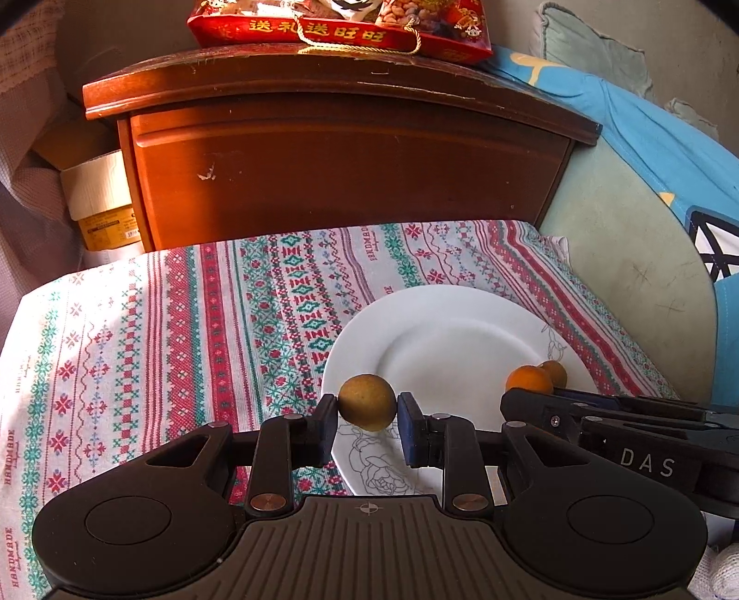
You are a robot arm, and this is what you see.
range to the spot at pixel 390,192 (millimetres) = 305
depth diff the spot at pixel 175,262 - the spot at pixel 163,84 (millimetres) = 82
measured depth of the spot at pixel 142,389 (millimetres) = 185
